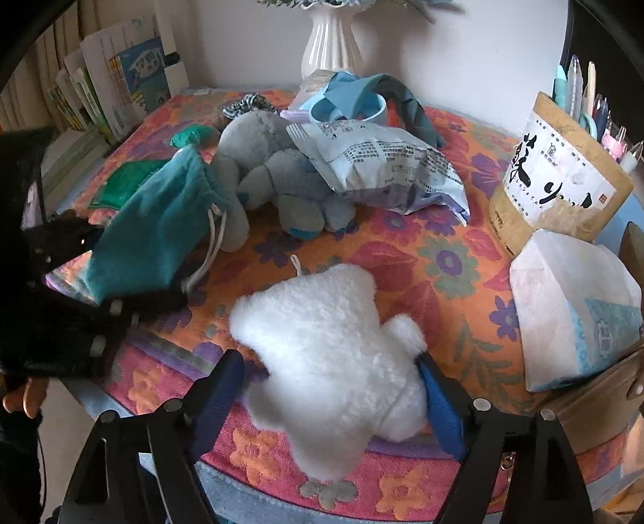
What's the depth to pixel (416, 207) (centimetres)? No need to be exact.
17
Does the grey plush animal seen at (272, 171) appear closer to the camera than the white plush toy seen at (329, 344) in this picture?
No
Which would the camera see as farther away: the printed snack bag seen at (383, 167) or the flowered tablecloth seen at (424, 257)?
flowered tablecloth
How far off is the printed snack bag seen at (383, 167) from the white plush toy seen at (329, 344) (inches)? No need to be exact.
4
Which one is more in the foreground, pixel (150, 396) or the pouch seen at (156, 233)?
pixel (150, 396)
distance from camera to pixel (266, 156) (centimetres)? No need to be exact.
17
